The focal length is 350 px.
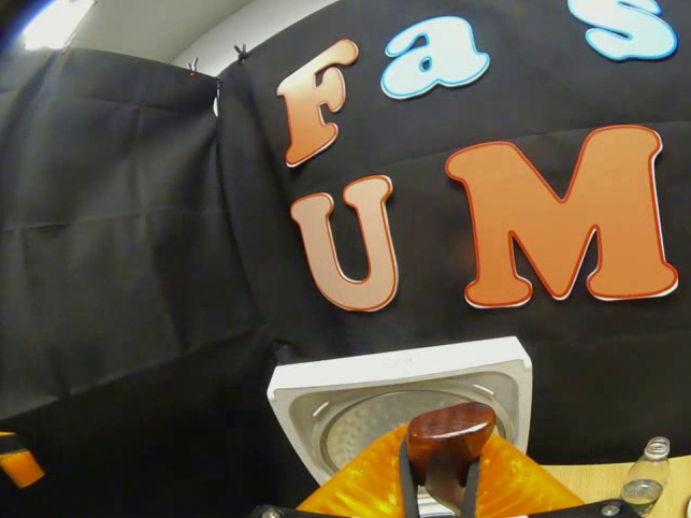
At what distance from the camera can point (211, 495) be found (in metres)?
0.601

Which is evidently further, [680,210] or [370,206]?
[370,206]

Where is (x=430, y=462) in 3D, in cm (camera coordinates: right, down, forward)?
(2.3, 7.6, 9.3)

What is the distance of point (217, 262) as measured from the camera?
35.43 inches

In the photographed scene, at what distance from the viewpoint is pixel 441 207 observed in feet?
1.882

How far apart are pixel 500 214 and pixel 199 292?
0.718 meters

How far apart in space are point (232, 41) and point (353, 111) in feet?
2.430

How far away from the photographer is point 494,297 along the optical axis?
0.531 meters

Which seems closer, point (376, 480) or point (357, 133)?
point (376, 480)

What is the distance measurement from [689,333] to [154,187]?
1.201 m

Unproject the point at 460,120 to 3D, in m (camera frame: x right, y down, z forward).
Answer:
(0.185, -0.276, 0.531)

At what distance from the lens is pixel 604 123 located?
0.380 meters

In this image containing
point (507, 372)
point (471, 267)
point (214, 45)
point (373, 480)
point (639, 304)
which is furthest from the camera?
point (214, 45)

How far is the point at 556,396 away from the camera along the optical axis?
47.7 cm

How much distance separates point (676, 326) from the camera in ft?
1.118

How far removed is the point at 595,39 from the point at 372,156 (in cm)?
50.3

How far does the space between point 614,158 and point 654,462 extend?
0.483 metres

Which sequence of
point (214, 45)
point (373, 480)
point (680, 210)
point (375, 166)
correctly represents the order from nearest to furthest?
point (373, 480) → point (680, 210) → point (375, 166) → point (214, 45)

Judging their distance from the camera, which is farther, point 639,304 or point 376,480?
point 639,304

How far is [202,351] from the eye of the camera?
76.3cm

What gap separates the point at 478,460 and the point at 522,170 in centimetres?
50.2

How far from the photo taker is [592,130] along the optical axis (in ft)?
1.292

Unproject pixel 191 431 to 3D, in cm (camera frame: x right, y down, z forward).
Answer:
(-38.9, 43.2, 65.2)
